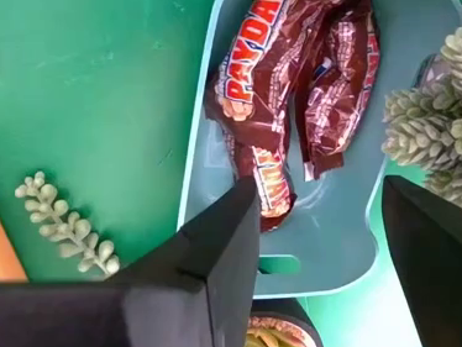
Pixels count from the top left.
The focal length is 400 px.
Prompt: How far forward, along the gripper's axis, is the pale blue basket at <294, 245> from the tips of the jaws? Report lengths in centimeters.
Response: The approach-axis offset between the TCP and the pale blue basket at <294, 245> is 9.3 cm.

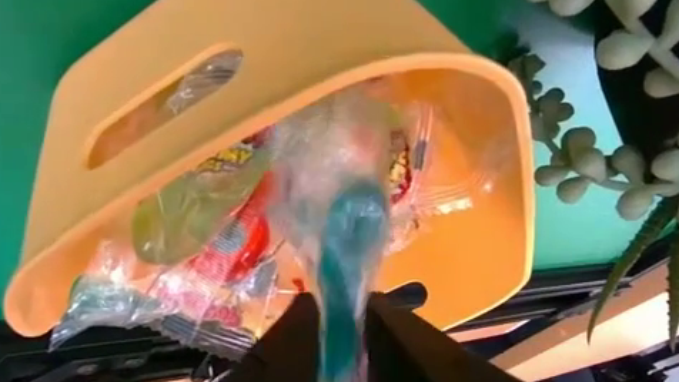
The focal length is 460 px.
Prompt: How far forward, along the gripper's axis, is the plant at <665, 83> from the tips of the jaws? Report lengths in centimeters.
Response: The approach-axis offset between the TCP and the plant at <665, 83> is 1.3 cm.

